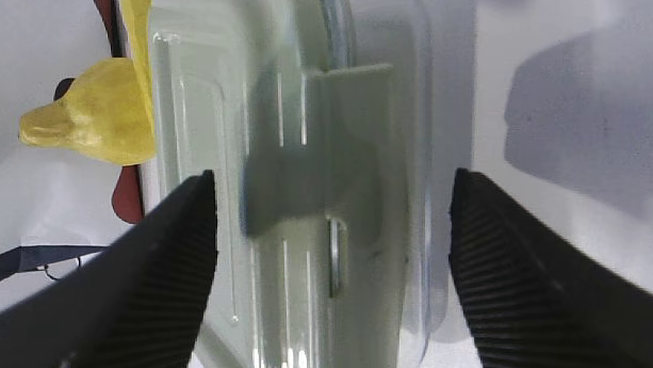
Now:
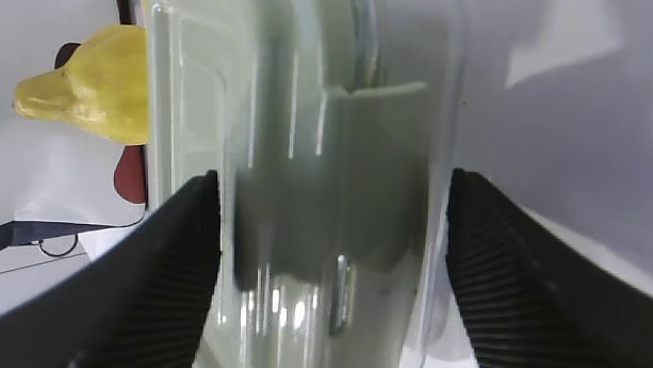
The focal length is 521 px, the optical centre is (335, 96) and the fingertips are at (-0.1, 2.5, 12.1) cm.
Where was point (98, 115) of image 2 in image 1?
[95, 139]
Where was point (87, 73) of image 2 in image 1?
[84, 101]
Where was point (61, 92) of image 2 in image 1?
[61, 120]
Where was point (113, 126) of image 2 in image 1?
[109, 148]
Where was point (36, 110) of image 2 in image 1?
[39, 138]
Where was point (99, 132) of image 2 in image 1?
[97, 155]
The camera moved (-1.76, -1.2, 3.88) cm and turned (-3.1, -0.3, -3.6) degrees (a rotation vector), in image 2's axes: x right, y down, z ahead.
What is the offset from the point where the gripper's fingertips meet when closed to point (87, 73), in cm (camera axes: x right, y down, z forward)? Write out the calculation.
In image 1: (84, 101)
Lens distortion: small
Corrected for the turn = (84, 101) rotated by (3.1, 0.3, 3.6) degrees = (88, 57)
Parallax in y = 57 - 73 = -16 px
Pixels from centre = 57 - 96 = -39 px
Depth = (focal length · move down - pixels from centre · move ahead) / parallax = (521 · (-1.2) - (-39) · 3.88) / (-16) = (-625.2 - (-151.32)) / (-16) = -473.88 / (-16) = 29.6 cm
Right of the camera ≈ -13.9 cm
Down from the camera ≈ -1.3 cm
From the fingertips = (right, down, depth) - fingertips = (-13.9, -1.3, 29.6) - (-0.1, 2.5, 12.1) = (-13.8, -3.8, 17.5) cm
Would closing now pinch that exact spot? no
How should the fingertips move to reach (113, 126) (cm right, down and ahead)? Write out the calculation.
In image 1: (109, 148)
Lens distortion: small
Corrected for the turn = (109, 148) rotated by (3.1, 0.3, 3.6) degrees = (111, 105)
Parallax in y = 105 - 126 = -21 px
Pixels from centre = 105 - 96 = 9 px
Depth = (focal length · move down - pixels from centre · move ahead) / parallax = (521 · (-1.2) - 9 · 3.88) / (-21) = (-625.2 - 34.92) / (-21) = -660.12 / (-21) = 31.4 cm
Right of the camera = (x - centre x) · depth / focal length = (113 - 335) · 31.4 / 521 = -13.4 cm
Down from the camera = (y - centre y) · depth / focal length = (126 - 96) · 31.4 / 521 = 1.8 cm
From the fingertips = (right, down, depth) - fingertips = (-13.4, 1.8, 31.4) - (-0.1, 2.5, 12.1) = (-13.3, -0.7, 19.3) cm
Would closing now pinch that exact spot? no
